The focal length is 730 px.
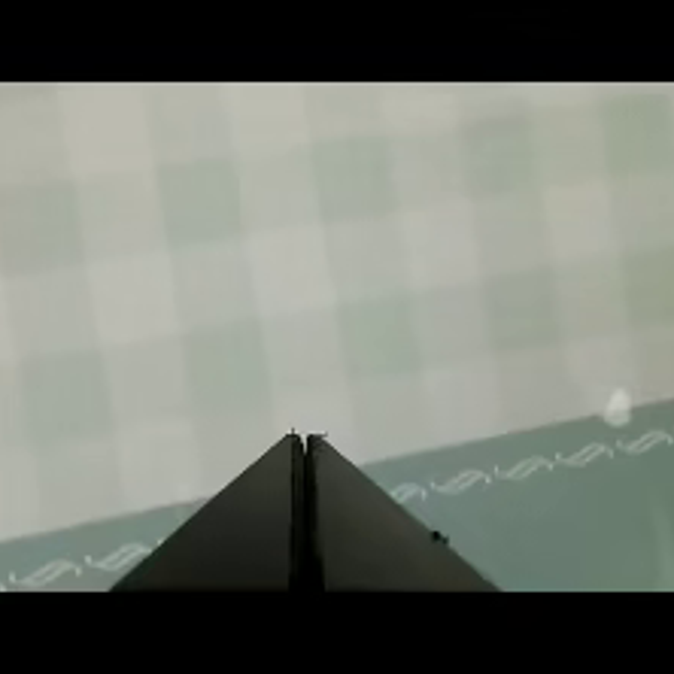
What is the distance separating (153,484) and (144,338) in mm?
70

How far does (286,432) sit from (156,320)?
83 mm

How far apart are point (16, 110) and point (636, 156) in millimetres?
309

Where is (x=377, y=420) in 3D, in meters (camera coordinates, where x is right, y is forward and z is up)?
(0.020, 0.365, -0.042)

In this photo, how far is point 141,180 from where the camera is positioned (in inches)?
13.54

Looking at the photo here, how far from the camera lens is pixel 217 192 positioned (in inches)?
13.80

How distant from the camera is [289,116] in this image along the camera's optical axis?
0.36 m

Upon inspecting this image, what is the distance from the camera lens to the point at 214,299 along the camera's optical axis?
35.0cm

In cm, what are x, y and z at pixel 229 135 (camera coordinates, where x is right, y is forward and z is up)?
(-5.2, 35.1, 9.7)

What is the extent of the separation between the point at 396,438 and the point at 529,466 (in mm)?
73

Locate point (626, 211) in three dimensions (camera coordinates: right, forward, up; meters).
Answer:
(0.152, 0.389, 0.066)

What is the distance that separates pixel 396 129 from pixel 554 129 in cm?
8.4

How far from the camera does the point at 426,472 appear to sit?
0.37 m

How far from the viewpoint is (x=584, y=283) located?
1.264 feet

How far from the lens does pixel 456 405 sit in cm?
37.2

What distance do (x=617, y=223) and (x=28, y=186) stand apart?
11.62 inches

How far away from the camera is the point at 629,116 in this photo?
0.39 metres

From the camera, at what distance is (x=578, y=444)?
385 millimetres
